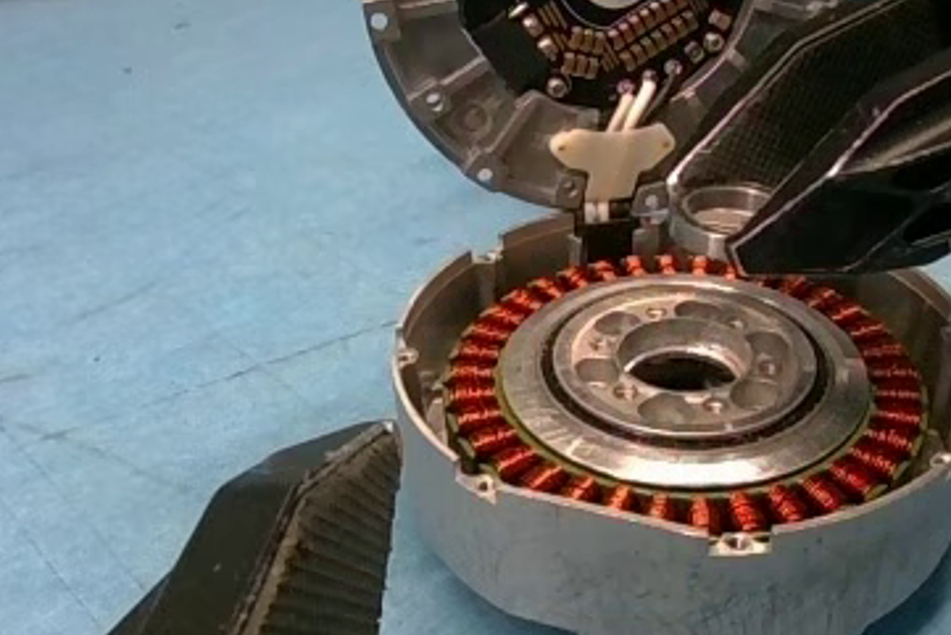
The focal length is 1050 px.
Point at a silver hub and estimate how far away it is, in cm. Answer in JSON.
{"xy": [673, 383], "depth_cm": 16.8}
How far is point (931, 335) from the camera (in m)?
0.168
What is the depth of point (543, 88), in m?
0.182
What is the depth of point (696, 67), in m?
0.189
